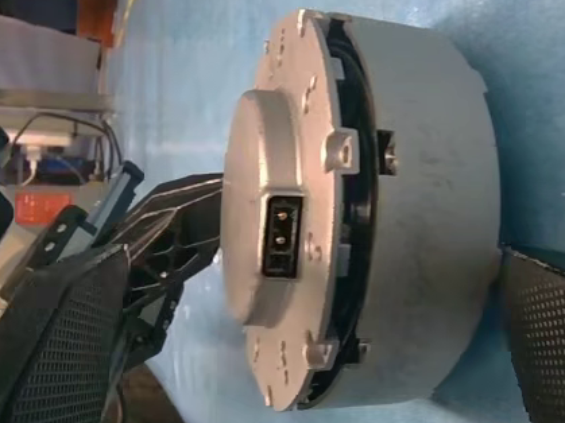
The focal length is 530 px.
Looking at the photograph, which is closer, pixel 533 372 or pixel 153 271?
pixel 533 372

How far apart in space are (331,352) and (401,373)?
1.9 cm

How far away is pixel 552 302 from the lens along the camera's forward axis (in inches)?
3.22

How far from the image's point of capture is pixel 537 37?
107 millimetres

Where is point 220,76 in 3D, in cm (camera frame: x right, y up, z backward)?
(-3.7, 8.1, -31.5)

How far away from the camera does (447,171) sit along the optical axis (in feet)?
0.309

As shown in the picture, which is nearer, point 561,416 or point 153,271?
point 561,416

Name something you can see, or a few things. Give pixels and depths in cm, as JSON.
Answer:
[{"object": "housing", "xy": [434, 216], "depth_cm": 9.3}, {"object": "lid", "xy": [286, 216], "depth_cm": 9.4}]

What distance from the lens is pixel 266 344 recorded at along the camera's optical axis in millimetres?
120

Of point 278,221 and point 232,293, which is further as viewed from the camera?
point 232,293

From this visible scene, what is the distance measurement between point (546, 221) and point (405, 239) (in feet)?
0.105

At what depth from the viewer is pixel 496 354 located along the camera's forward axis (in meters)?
0.115

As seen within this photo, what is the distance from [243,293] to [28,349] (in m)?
0.049

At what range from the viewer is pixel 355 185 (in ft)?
0.304

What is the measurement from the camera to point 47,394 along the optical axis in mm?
66

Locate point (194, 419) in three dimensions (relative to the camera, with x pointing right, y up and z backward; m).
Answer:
(-0.058, -0.138, -0.350)

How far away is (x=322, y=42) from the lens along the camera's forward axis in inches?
3.68

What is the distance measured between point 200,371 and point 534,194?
27.2cm
